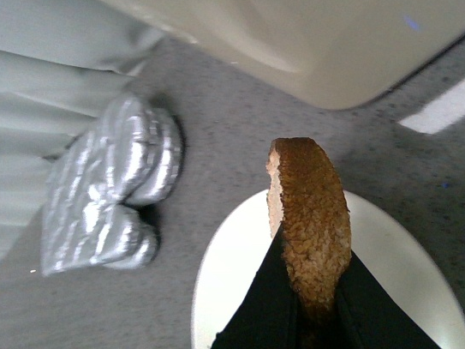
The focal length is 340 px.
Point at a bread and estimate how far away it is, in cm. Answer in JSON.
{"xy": [307, 202], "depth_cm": 7.9}
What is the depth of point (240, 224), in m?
0.245
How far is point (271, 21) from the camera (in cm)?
11.7
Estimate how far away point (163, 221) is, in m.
0.328
